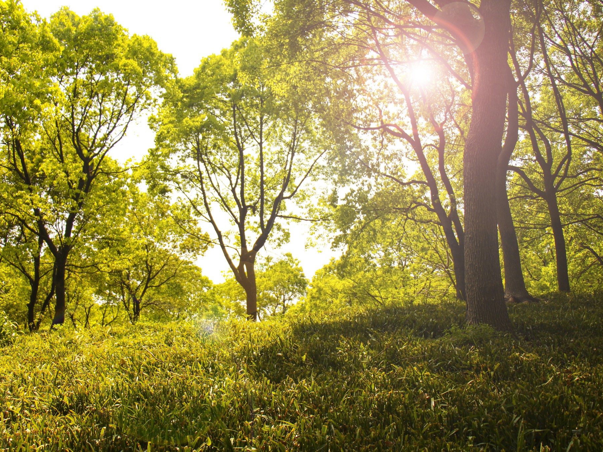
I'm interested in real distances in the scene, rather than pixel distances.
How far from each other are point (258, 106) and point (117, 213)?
28.9 feet

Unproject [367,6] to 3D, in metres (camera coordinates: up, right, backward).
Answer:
(6.32, 1.90, -9.54)

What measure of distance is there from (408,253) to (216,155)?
42.2 ft

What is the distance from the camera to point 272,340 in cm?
586

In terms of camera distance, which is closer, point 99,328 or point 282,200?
point 99,328

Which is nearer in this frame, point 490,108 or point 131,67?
point 490,108

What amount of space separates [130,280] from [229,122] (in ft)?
57.5

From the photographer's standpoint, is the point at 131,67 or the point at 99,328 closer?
the point at 99,328

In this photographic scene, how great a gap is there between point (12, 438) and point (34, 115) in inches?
460

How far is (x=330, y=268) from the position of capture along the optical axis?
20.6 m

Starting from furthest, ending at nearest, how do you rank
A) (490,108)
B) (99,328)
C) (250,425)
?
(99,328) > (490,108) > (250,425)

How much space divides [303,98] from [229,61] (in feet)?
20.0

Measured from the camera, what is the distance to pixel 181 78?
16.9m

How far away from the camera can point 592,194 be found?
20.8 m

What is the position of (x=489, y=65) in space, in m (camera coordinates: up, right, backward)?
(3.36, 3.91, -6.98)

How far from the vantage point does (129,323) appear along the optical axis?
910 cm

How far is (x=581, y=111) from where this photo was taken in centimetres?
1852

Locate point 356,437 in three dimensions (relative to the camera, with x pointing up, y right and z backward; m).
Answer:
(-1.77, 0.46, -2.77)

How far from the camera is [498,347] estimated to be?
5192mm

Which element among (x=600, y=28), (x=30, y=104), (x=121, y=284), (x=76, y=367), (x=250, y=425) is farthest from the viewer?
(x=121, y=284)

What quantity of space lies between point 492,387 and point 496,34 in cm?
699

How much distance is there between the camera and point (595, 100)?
649 inches

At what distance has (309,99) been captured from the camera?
43.0 feet
